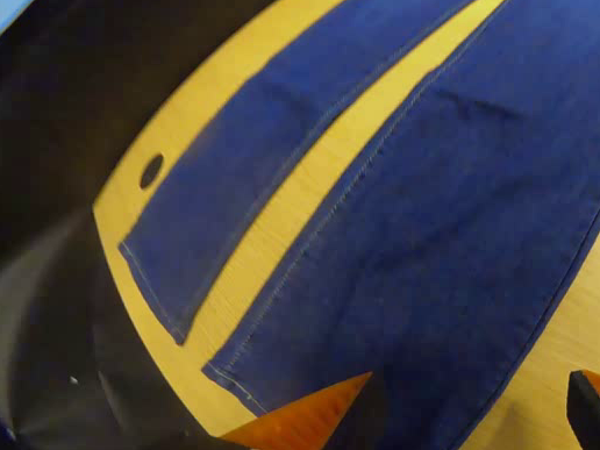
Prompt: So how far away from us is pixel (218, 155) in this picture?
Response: about 38.4 cm

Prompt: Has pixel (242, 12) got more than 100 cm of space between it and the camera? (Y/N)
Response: N

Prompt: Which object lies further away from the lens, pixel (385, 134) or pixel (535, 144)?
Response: pixel (385, 134)

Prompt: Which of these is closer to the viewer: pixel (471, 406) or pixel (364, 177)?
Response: pixel (471, 406)

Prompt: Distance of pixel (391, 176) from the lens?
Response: about 24.9 cm

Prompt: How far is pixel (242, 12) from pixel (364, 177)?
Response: about 43.2 cm

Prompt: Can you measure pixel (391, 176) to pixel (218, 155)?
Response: about 20.8 cm

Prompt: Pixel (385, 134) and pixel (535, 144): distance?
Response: about 11.2 cm

